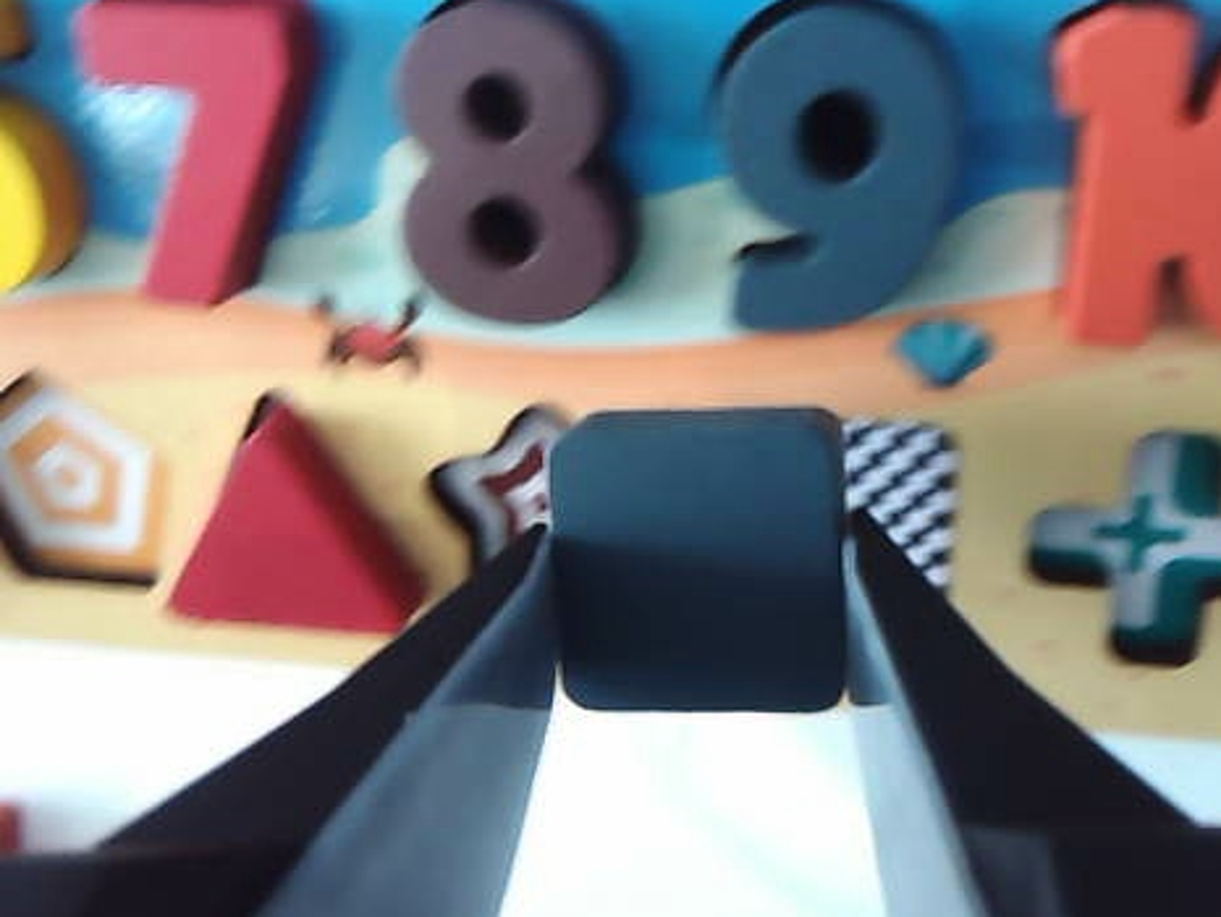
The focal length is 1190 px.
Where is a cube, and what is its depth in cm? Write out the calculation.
Location: (700, 556)
Edge pixels: (698, 412), (698, 711)
Size in the image = 711 − 412 = 299 px
Physical size ≈ 3.2 cm
Distance from the camera = focal length × physical size / size in the image = 1190 × 3.2 / 299 = 12.7 cm
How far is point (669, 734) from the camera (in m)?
0.175
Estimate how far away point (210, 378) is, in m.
0.172
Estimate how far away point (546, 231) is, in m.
0.142
